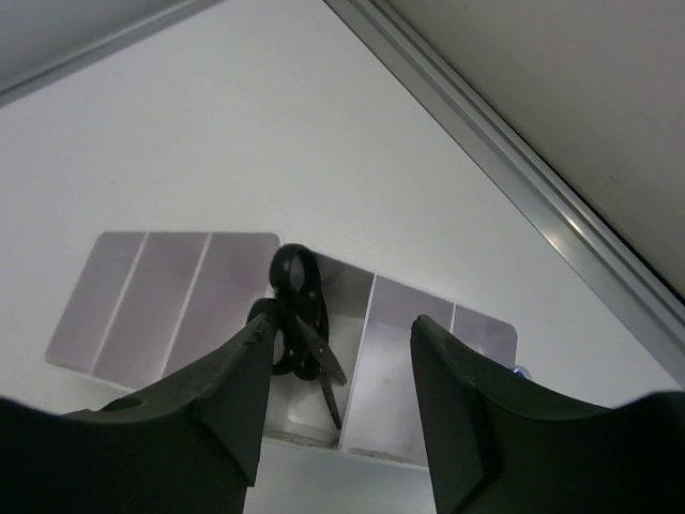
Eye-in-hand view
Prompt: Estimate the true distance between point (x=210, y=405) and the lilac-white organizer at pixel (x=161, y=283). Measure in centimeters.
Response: The distance is about 22.6 cm.

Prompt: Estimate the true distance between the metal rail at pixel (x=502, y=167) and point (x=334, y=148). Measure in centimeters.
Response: The distance is about 16.1 cm.

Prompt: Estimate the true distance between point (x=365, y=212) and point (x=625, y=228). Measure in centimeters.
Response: The distance is about 24.9 cm.

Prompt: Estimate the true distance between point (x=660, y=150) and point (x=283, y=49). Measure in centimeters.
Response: The distance is about 35.8 cm.

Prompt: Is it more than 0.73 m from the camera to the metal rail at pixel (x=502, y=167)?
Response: no

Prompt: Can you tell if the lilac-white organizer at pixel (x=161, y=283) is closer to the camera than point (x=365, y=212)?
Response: yes

